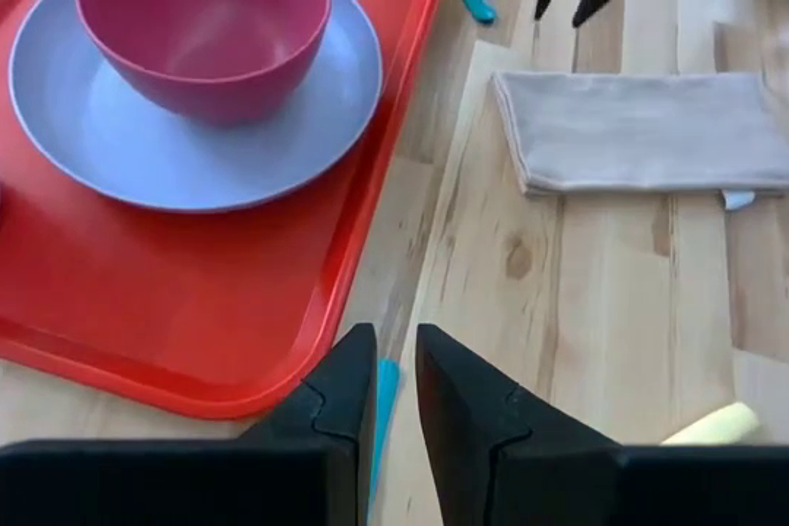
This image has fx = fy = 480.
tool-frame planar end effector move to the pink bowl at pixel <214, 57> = 11.9 cm left / 8.3 cm up
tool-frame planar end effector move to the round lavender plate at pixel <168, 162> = 14.2 cm left / 1.2 cm up
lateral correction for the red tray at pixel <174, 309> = Left
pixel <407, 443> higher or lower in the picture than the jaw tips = Lower
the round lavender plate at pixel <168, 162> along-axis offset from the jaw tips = 23.5 cm
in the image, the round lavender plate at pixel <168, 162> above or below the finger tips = Above
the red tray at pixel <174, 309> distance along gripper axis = 17.0 cm
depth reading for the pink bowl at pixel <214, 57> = 35.3 cm
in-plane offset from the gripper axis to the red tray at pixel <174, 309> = 12.4 cm left / 6.8 cm down
